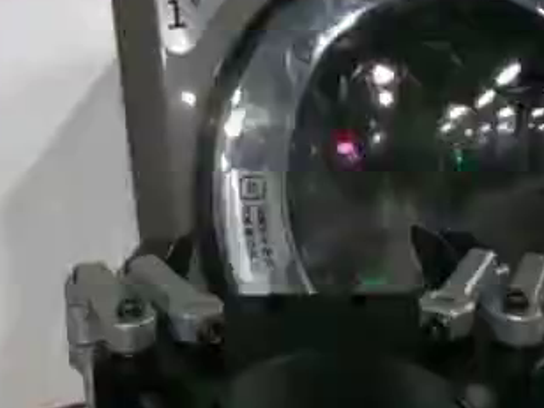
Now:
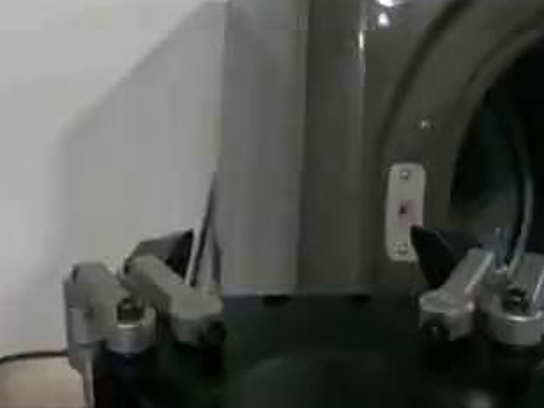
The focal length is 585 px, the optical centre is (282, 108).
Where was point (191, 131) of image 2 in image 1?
[117, 179]
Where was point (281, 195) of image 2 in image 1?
[137, 226]
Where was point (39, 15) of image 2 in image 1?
out of view
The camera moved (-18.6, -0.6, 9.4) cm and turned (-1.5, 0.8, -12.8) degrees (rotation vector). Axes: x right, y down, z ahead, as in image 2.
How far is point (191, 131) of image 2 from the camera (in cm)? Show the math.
Match in image 1: (117, 179)
Lens distortion: small
Without the rotation = (117, 179) rotated by (1.5, -0.8, 12.8) degrees = (99, 125)
Shift in x = 99 - 191 = -92 px
Pixels from centre = 99 - 282 = -183 px
Depth = (focal length * move right - pixels from centre * move ahead) / shift = (585 * (-18.6) - (-183) * 9.4) / (-92) = (-10881 - (-1720.2)) / (-92) = -9160.8 / (-92) = 99.6 cm
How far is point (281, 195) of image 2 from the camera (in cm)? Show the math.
Match in image 1: (137, 226)
Lens distortion: small
Without the rotation = (137, 226) rotated by (1.5, -0.8, 12.8) degrees = (108, 175)
Shift in x = 108 - 281 = -173 px
Pixels from centre = 108 - 282 = -174 px
Depth = (focal length * move right - pixels from centre * move ahead) / shift = (585 * (-18.6) - (-174) * 9.4) / (-173) = (-10881 - (-1635.6)) / (-173) = -9245.4 / (-173) = 53.4 cm
